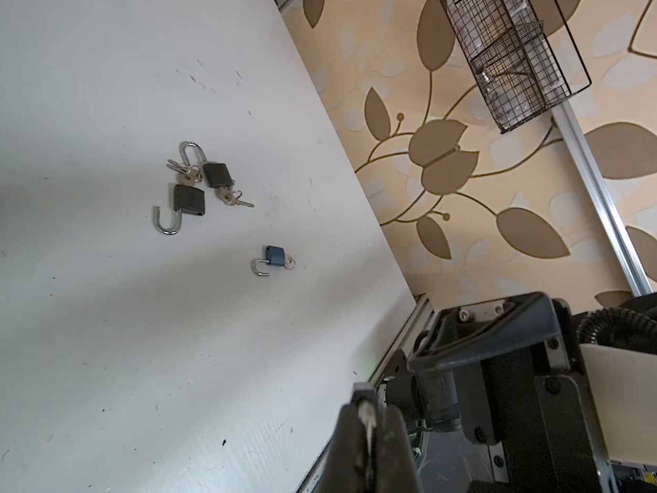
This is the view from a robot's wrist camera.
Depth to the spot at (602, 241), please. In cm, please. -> Somewhere near 60.7 centimetres.
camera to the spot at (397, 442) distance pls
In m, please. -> Somewhere near 0.078 metres.
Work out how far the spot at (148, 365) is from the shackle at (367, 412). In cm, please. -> 31.1 centimetres
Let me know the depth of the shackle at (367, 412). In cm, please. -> Somewhere near 9.1 centimetres.
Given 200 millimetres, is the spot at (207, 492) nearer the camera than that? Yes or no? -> no
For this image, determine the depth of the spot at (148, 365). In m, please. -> Approximately 0.345 metres.
